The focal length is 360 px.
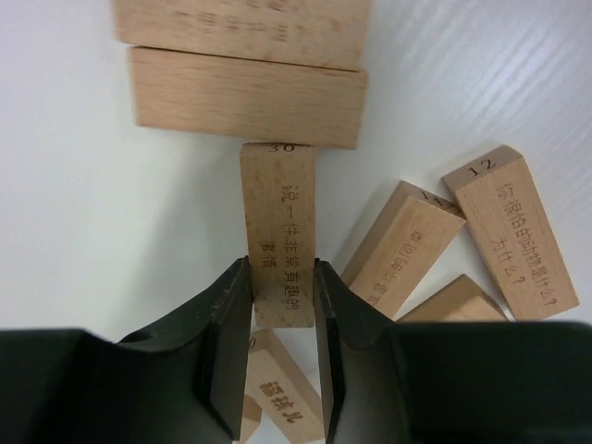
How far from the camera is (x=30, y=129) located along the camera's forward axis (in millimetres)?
139

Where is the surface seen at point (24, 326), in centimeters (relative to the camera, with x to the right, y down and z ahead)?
(-14.5, 5.5, 18.9)

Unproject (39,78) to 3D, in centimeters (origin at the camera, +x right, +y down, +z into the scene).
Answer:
(-9.4, -5.2, 13.0)

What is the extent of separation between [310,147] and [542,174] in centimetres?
9.0

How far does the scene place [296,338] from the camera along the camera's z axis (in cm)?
18.2

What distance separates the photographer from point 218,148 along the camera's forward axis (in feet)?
0.45

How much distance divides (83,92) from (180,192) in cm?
5.0

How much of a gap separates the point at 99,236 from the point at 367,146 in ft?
0.40

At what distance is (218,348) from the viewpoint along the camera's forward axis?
0.08 m

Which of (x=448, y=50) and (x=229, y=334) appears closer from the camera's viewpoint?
(x=229, y=334)

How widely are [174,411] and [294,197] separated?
0.07 meters

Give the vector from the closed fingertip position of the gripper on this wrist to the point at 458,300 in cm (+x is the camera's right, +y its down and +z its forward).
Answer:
(7.4, 1.4, 0.4)

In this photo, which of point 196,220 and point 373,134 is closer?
point 373,134

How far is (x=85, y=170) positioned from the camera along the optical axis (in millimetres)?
146

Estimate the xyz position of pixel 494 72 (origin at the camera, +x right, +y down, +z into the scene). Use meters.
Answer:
(0.065, -0.050, 0.120)

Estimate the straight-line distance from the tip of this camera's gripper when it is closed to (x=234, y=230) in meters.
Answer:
0.03

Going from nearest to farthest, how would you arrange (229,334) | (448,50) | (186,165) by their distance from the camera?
(229,334), (448,50), (186,165)

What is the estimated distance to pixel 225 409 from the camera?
8.9cm

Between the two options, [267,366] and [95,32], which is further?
[267,366]

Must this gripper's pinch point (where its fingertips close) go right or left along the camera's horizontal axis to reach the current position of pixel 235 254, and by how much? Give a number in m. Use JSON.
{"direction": "left", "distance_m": 0.022}

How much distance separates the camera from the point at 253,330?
0.18 metres

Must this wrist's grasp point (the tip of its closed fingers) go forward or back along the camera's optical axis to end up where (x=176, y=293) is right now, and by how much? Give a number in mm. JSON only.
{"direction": "forward", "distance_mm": 24}

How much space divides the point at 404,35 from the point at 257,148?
60 millimetres

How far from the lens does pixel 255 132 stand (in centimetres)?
12.0

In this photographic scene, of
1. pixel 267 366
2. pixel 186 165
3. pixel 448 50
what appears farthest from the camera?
pixel 267 366

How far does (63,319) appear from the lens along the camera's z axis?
185mm

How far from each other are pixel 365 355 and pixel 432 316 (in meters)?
0.13
